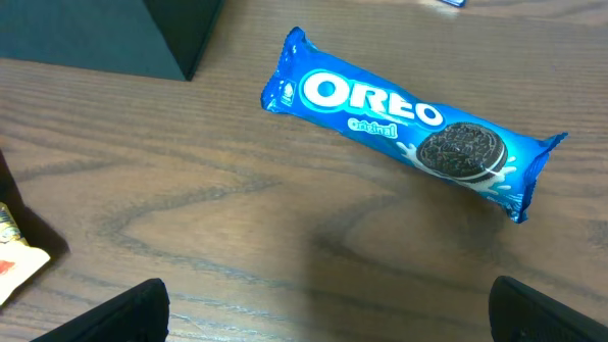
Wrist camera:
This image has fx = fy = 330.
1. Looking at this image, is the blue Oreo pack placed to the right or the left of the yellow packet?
right
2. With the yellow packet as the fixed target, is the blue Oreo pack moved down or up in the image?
down
